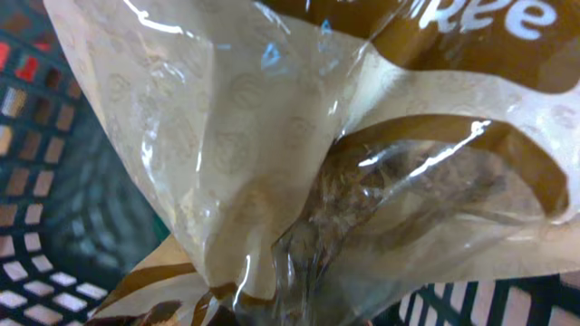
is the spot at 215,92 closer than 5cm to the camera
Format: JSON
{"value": false}
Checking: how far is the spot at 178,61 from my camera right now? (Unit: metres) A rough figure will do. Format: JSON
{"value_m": 0.10}
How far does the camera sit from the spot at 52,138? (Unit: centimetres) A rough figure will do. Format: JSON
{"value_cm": 28}
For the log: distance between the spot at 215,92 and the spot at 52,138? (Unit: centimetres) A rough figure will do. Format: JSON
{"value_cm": 27}
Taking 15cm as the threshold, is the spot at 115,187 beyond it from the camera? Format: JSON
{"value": true}
